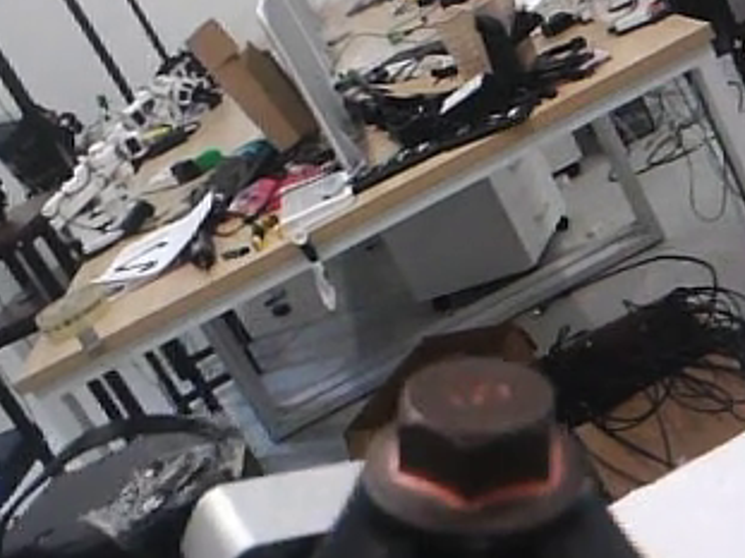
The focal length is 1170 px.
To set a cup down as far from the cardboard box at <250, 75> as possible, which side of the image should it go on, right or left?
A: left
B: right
B
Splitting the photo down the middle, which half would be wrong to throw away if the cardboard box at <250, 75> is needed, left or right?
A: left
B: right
A
